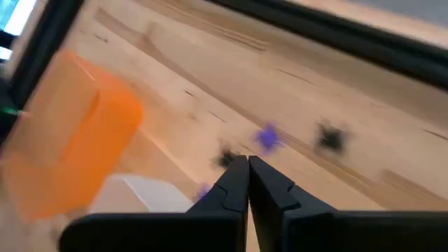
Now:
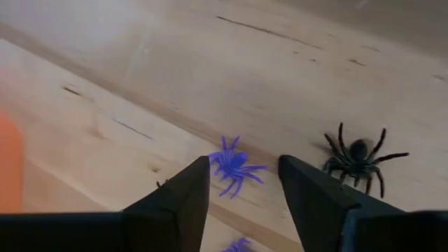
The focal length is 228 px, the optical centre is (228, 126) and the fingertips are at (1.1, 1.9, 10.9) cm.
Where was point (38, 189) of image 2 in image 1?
[136, 150]
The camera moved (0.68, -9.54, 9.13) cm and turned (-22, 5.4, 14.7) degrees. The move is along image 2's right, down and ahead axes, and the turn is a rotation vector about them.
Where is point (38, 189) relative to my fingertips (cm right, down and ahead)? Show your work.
In image 1: (136, 150)
Lens distortion: small
Without the rotation = (136, 150) rotated by (22, -5.4, -14.7) degrees = (107, 88)
Shift in y = 88 - 189 = -101 px
Pixels from centre = 88 - 126 = -38 px
Depth = (focal length · move down - pixels from centre · move ahead) / shift = (228 · (-9.54) - (-38) · 9.13) / (-101) = (-2175.12 - (-346.94)) / (-101) = -1828.18 / (-101) = 18.1 cm
Right of the camera ≈ -15.3 cm
Down from the camera ≈ 5.1 cm
From the fingertips = (right, down, depth) - fingertips = (-15.3, 5.1, 18.1) - (1.1, 1.9, 10.9) = (-16.4, 3.2, 7.2) cm
Would closing now pinch that exact spot? no
